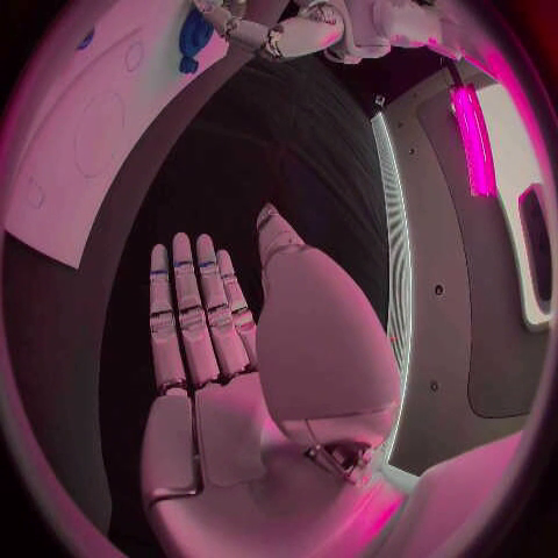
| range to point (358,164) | 4.3 feet. |
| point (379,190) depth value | 5.1 feet. |
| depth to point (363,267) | 3.9 feet. |
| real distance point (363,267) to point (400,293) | 2.3 feet. |
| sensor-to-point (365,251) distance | 4.0 feet. |
